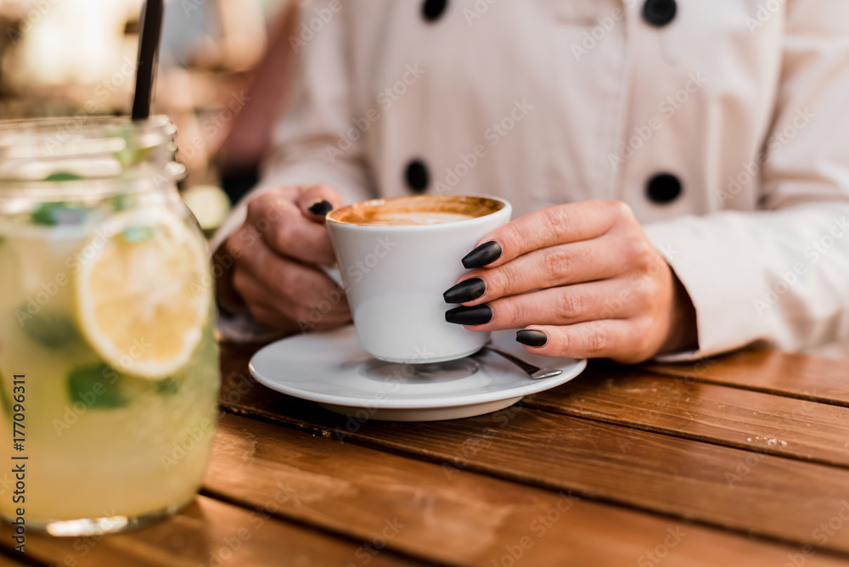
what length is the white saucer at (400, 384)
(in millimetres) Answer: 154
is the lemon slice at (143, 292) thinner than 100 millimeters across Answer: yes
